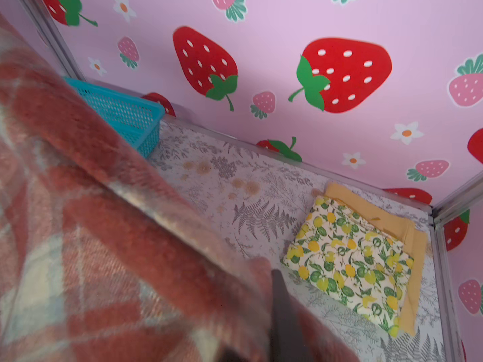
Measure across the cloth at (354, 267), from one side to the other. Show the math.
Physical size ≈ 17.5 cm
Edges: (335, 299), (378, 231)
Apparent size = √((378 - 335)² + (299 - 231)²) = 80 px
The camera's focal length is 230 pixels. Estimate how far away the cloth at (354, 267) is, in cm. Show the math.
Depth = focal length × physical size / apparent size = 230 × 17.5 / 80 = 50.3 cm
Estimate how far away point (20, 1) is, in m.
0.58
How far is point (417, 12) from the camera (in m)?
0.37
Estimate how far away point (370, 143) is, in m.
0.57
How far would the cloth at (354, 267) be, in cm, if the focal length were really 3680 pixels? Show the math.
Depth = focal length × physical size / apparent size = 3680 × 17.5 / 80 = 805.0 cm
